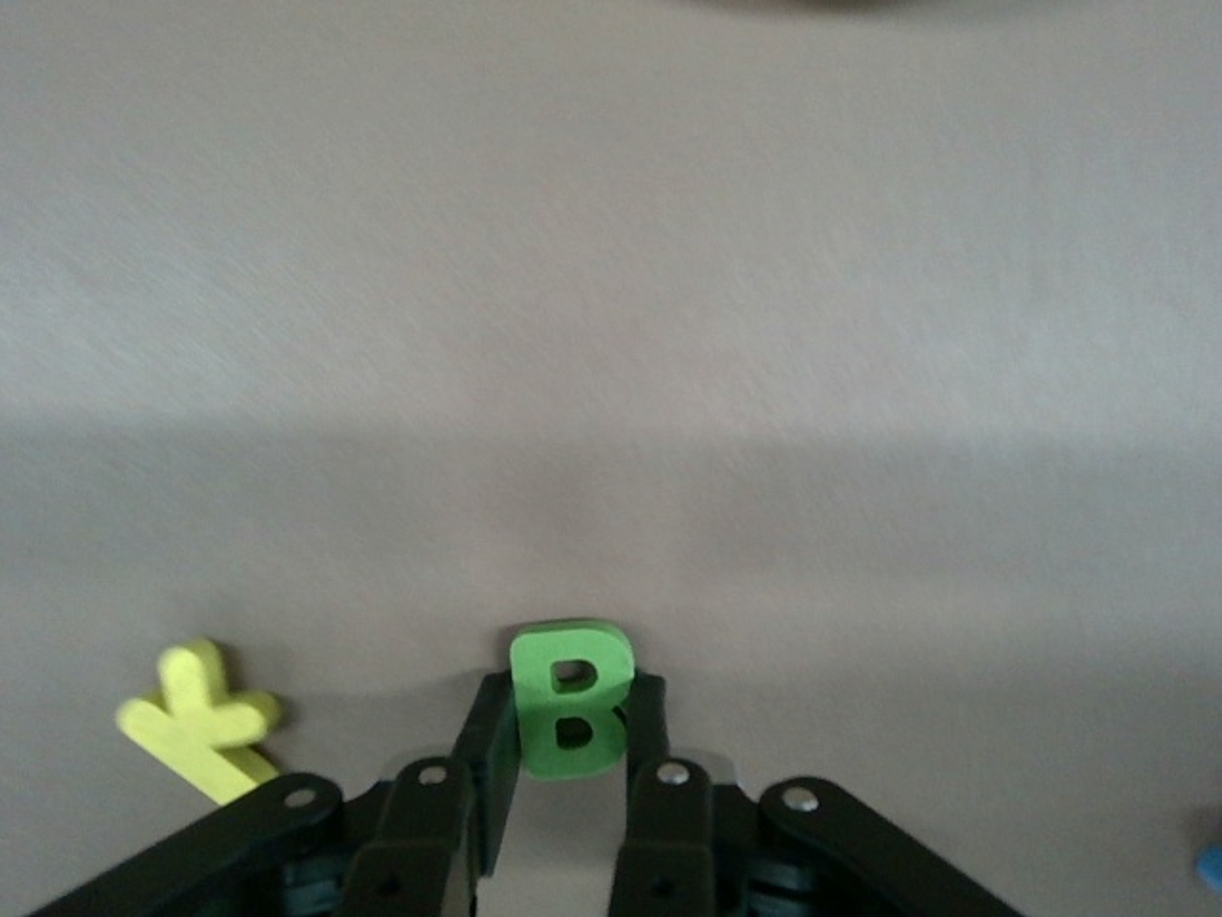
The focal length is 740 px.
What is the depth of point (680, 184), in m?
0.156
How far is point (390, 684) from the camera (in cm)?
15.9
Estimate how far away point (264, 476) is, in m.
0.154
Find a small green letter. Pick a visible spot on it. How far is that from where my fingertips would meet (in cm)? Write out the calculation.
Where the fingertips would meet: pixel (570, 746), depth ≈ 16.4 cm
Small green letter: pixel (575, 667), depth ≈ 15.8 cm
Forward = object depth - fingertip depth = 15.8 - 16.4 = -0.6 cm
Right of the fingertips ≈ 0.1 cm
Down from the fingertips ≈ -1.9 cm
Straight-line distance = √(forward² + right² + down²) = √((-0.6)² + 0.1² + (-1.9)²) = 2.0 cm
